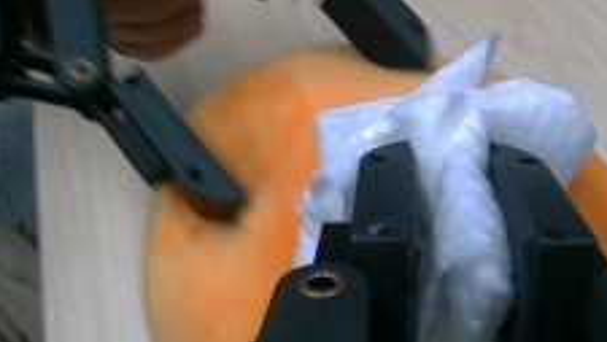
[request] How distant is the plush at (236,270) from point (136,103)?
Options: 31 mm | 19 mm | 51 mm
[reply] 51 mm
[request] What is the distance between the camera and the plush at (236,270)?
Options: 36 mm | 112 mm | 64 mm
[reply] 112 mm
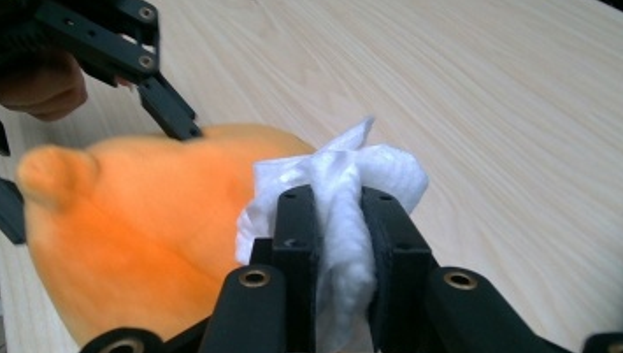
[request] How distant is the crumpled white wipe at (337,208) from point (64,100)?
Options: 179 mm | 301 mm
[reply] 179 mm
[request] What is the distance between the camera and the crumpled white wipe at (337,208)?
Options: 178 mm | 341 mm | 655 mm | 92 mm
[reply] 92 mm
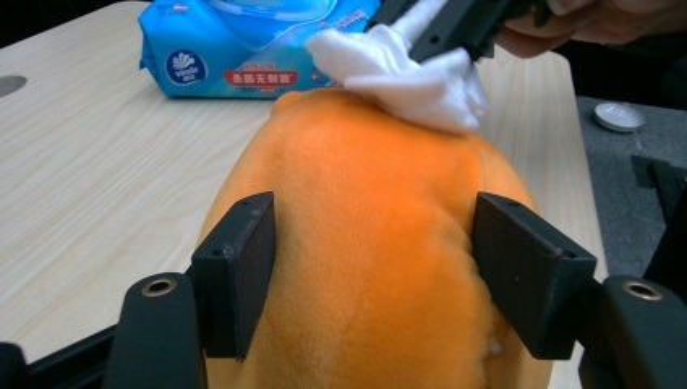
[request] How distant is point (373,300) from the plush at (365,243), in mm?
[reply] 12 mm.
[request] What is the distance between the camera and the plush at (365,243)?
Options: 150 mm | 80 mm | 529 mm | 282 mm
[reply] 80 mm
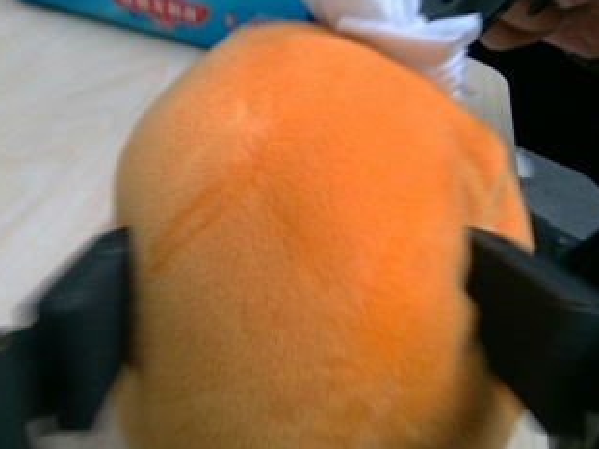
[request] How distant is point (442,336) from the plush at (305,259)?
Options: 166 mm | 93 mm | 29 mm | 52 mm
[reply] 29 mm
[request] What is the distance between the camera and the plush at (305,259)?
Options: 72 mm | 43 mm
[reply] 72 mm
